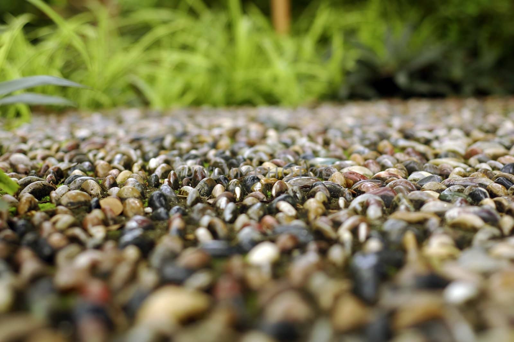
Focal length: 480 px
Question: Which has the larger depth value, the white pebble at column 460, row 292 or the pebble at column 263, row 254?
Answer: The pebble

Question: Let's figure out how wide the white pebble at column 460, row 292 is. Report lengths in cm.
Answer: ~1.7 cm

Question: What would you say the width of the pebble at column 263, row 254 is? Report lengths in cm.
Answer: ~2.0 cm

